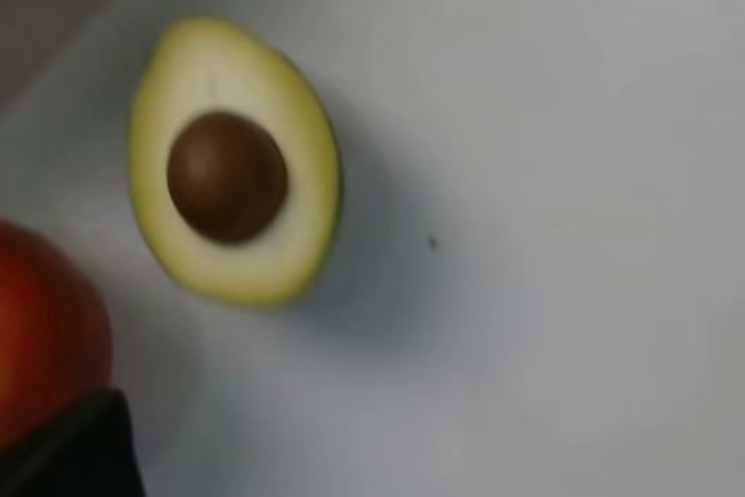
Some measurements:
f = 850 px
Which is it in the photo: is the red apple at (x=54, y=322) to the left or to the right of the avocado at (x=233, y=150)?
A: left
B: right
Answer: A
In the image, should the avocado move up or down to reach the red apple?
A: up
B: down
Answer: B
